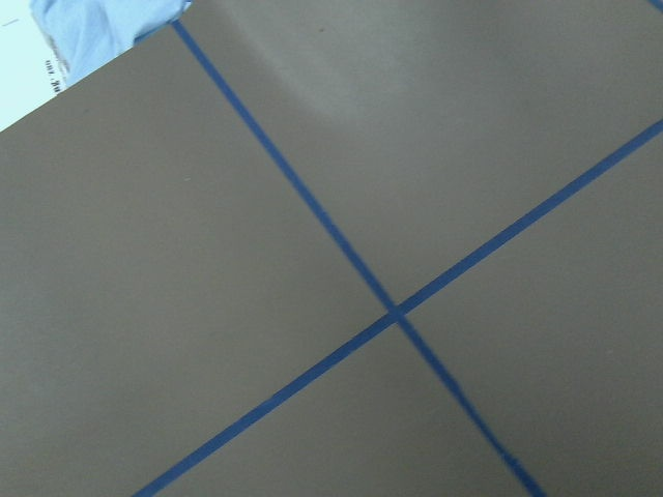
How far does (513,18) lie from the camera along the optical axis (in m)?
0.48

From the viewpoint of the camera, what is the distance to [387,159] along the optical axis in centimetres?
45.7

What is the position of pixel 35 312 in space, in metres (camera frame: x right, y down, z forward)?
(-0.281, 0.058, 0.457)

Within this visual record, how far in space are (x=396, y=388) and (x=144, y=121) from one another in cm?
36.4

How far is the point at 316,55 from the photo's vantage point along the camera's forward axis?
497mm

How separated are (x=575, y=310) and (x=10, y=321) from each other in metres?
0.51

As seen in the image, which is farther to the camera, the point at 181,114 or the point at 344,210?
the point at 181,114

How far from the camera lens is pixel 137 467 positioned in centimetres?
41.0

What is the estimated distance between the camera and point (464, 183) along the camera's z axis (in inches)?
17.40

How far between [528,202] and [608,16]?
21.5 cm

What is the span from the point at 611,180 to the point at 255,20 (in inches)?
15.34

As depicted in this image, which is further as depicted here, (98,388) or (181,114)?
(181,114)

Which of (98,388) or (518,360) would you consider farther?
(98,388)

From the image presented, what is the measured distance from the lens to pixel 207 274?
0.45 m

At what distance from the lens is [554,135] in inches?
17.50

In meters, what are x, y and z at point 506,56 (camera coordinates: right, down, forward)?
(0.171, -0.191, 0.472)

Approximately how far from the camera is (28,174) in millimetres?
498

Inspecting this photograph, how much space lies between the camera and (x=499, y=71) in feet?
1.54

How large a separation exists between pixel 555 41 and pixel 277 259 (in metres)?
0.34

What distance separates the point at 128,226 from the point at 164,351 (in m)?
0.13

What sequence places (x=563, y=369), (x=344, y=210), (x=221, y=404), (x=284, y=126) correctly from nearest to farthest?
(x=563, y=369) < (x=221, y=404) < (x=344, y=210) < (x=284, y=126)

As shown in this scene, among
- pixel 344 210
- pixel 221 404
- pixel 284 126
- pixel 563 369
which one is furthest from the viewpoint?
pixel 284 126

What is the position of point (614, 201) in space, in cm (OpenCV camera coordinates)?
(24.8, -4.4, 42.2)
